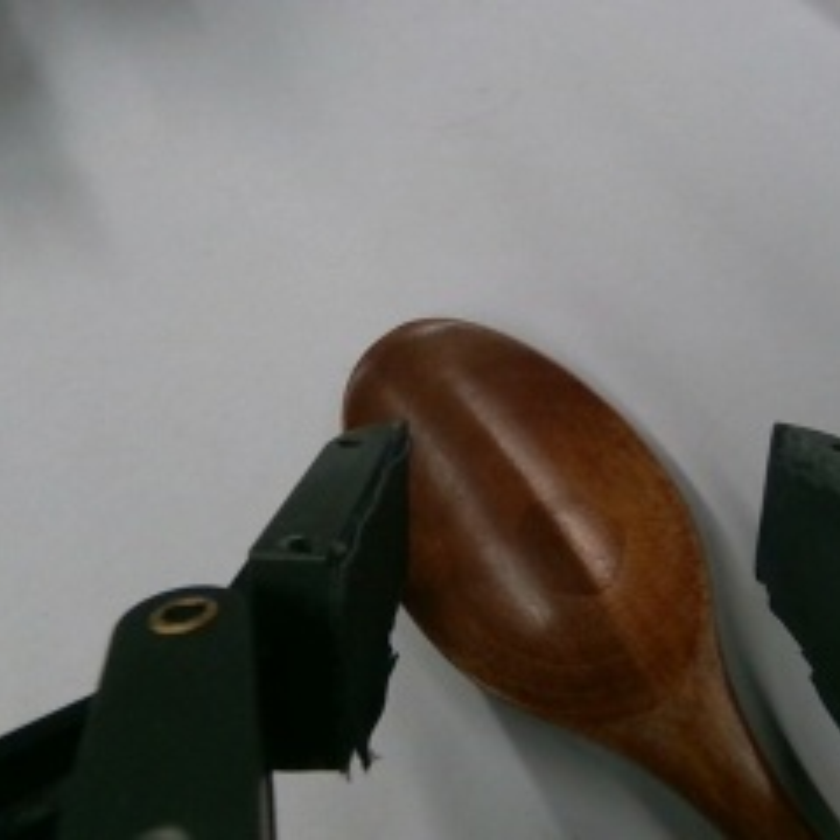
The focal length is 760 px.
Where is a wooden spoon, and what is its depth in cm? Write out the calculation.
Location: (558, 600)
Opposite edges: (440, 643), (698, 545)
Apparent size = sqrt((698 - 440)^2 + (643 - 545)^2) = 276 px
True size: about 3.2 cm
Depth = focal length * true size / apparent size = 760 * 3.2 / 276 = 8.8 cm
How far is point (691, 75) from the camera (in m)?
0.151
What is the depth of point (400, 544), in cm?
8.8
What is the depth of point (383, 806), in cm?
10.6
